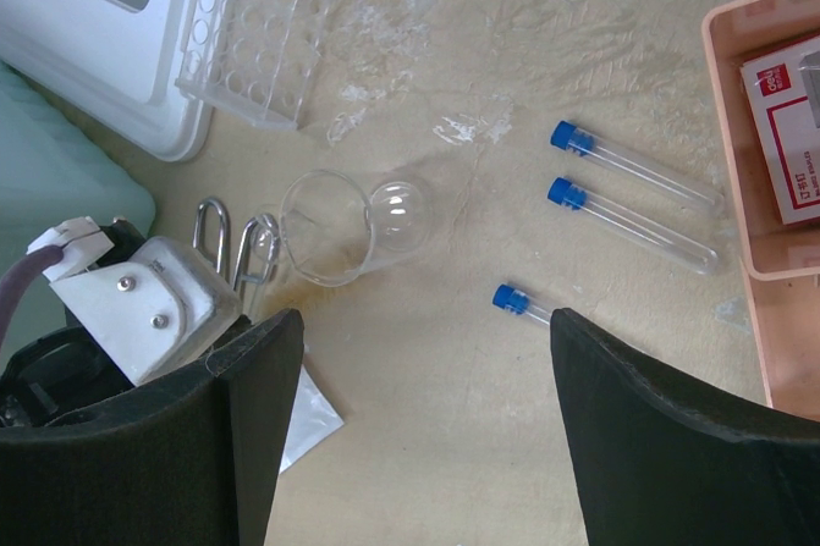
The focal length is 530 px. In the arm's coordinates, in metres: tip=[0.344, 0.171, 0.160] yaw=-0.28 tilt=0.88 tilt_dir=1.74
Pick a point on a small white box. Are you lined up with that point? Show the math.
Small white box: pixel (804, 86)
Going straight down, the gripper lands at: (558, 262)
Gap right in the image ≈ 0.100 m
Gap up in the image ≈ 0.079 m
Image right, in the arm's axes = (cos(yaw), sin(yaw)) = (cos(-0.28), sin(-0.28)) = (0.961, -0.276)
Image up, in the arm's axes = (-sin(yaw), cos(yaw)) = (0.276, 0.961)
Move = gap right × image right + gap up × image up = 0.100 × (0.961, -0.276) + 0.079 × (0.276, 0.961) = (0.118, 0.048) m
Goal = tip + move = (0.344, 0.171) + (0.118, 0.048) = (0.462, 0.219) m
Distance to move = √(0.118² + 0.048²) = 0.127 m
Lined up (within 0.02 m)? 0.127 ≥ 0.02, so no
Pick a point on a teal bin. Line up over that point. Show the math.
Teal bin: pixel (9, 174)
Going straight down, the gripper lands at: (558, 262)
Gap right in the image ≈ -0.304 m
Gap up in the image ≈ 0.048 m
Image right, in the arm's axes = (cos(yaw), sin(yaw)) = (cos(-0.28), sin(-0.28)) = (0.961, -0.276)
Image up, in the arm's axes = (-sin(yaw), cos(yaw)) = (0.276, 0.961)
Move = gap right × image right + gap up × image up = -0.304 × (0.961, -0.276) + 0.048 × (0.276, 0.961) = (-0.279, 0.130) m
Goal = tip + move = (0.344, 0.171) + (-0.279, 0.130) = (0.065, 0.301) m
Distance to move = √((-0.279)² + 0.130²) = 0.308 m
Lined up already (within 0.02 m)? 0.308 ≥ 0.02, so no
